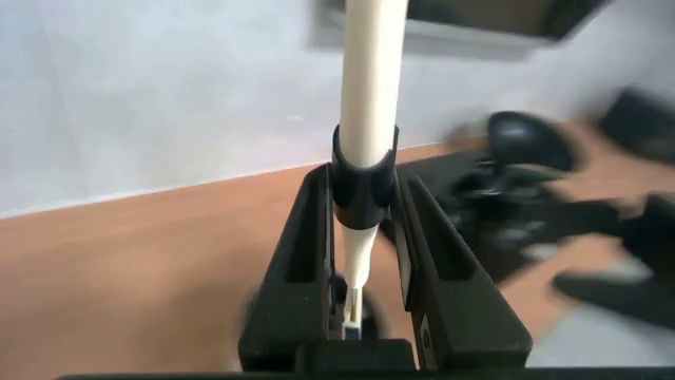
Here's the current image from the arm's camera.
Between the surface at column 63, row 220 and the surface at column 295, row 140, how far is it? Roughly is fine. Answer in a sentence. distance from the surface at column 295, row 140 to the surface at column 63, row 220 is roughly 0.49 m
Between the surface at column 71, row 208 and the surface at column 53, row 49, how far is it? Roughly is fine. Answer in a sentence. distance from the surface at column 53, row 49 to the surface at column 71, row 208 is roughly 0.26 m
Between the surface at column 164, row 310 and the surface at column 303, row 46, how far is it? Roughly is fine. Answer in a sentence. distance from the surface at column 303, row 46 to the surface at column 164, row 310 is roughly 0.54 m
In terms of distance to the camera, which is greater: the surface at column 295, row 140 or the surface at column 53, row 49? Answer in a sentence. Of the surface at column 295, row 140 and the surface at column 53, row 49, the one farther from the camera is the surface at column 295, row 140.
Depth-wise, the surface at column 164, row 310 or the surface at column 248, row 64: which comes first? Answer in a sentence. Of the surface at column 164, row 310 and the surface at column 248, row 64, nearest the camera position is the surface at column 164, row 310.
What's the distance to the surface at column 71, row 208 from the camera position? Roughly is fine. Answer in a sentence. The range from the camera to the surface at column 71, row 208 is 0.58 m.
